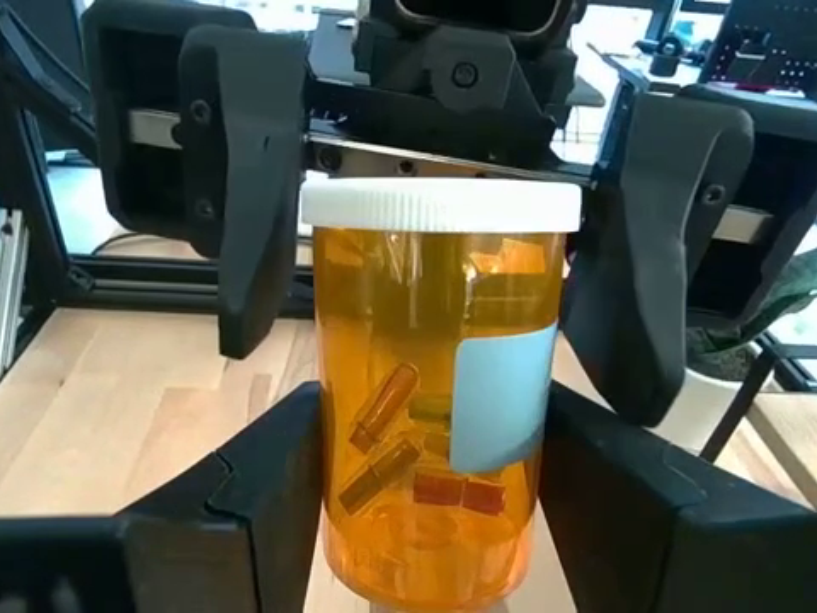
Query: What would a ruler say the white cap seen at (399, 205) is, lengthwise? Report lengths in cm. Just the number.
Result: 4.3
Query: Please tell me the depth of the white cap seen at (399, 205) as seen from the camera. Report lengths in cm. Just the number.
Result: 7.8
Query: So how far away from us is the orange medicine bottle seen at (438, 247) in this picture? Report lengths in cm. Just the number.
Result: 7.8
